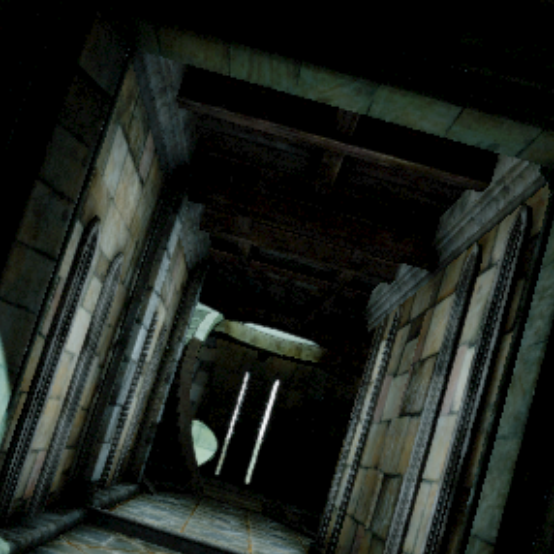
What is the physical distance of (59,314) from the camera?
4553mm

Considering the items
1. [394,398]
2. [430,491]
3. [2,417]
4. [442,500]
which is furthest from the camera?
[394,398]

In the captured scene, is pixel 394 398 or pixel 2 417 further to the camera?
pixel 394 398

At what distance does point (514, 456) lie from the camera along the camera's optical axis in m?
3.51

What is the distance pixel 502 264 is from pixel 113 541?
14.4 ft

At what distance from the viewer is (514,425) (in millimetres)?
3665

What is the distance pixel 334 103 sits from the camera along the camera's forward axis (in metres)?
4.32

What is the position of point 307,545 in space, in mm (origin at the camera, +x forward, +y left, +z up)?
(9849, -496, -4501)

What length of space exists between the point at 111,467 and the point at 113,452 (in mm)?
230

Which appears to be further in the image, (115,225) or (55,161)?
(115,225)

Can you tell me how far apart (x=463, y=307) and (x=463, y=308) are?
0.02 meters

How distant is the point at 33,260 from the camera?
364cm

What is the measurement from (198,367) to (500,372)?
15.3 metres

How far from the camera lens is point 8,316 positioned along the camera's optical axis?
3.51 meters

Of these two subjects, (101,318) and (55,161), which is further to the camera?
(101,318)

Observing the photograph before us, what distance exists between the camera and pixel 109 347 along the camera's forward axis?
6.46 meters

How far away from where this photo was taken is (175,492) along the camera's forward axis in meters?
11.4

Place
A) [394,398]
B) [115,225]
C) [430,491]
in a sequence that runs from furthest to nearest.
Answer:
[394,398]
[115,225]
[430,491]

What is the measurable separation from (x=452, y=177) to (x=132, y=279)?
3.35 metres

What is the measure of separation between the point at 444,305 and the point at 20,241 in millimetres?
4449

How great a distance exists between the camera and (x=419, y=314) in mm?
7576

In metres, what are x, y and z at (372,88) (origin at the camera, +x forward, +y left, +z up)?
(4.06, -0.56, 1.10)

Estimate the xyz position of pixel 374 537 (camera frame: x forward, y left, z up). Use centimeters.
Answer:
(610, -100, -268)
